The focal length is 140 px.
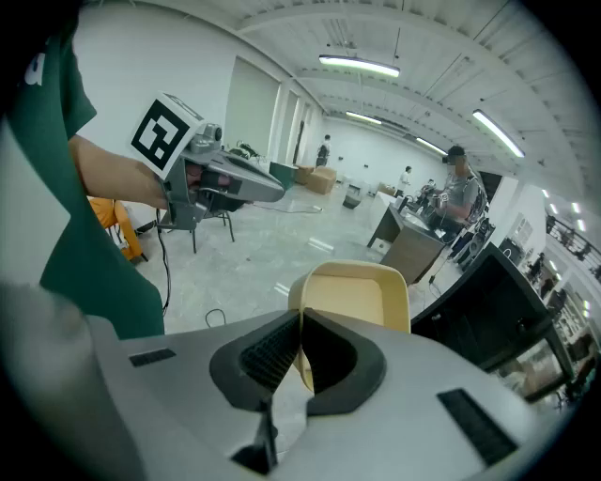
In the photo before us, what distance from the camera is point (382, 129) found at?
12.618 ft

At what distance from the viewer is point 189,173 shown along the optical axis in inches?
4.98

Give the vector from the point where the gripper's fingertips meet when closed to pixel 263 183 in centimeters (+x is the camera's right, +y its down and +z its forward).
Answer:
(-4.0, -12.5, 6.2)

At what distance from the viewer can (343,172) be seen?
5318mm

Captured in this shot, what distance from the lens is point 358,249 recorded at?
1.968m

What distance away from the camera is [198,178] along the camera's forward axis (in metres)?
0.136

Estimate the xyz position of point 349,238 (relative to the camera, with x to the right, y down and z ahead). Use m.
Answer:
(0.773, -0.040, 2.185)

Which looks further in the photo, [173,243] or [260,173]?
[173,243]

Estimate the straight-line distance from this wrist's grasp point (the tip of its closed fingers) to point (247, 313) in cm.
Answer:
106.8

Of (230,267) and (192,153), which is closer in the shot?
(192,153)

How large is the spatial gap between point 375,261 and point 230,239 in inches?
74.13

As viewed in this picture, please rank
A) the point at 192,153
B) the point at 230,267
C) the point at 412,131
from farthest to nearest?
the point at 412,131 > the point at 230,267 > the point at 192,153

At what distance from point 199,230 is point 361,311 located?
6.385 feet

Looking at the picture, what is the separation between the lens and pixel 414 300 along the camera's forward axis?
134.6 cm

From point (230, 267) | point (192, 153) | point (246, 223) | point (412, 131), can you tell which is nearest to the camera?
point (192, 153)

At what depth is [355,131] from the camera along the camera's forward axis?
440.2 centimetres

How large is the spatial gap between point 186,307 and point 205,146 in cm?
122.1

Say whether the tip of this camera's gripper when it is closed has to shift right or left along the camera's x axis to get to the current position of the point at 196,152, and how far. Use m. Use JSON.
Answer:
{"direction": "left", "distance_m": 0.107}

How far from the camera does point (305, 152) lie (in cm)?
468.8

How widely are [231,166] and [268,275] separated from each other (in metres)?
1.237

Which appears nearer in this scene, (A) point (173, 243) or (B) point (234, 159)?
(B) point (234, 159)

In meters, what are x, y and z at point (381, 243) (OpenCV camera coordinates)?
(1.215, 0.047, 1.977)

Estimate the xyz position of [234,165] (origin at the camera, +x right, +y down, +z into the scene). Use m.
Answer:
(-0.084, -0.095, 0.159)

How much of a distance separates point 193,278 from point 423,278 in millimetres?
2843

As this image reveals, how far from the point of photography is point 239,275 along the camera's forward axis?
3.999 ft

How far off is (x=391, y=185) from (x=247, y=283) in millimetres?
5844

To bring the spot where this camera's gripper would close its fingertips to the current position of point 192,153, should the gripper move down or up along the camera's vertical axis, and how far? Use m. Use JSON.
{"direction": "up", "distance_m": 0.147}
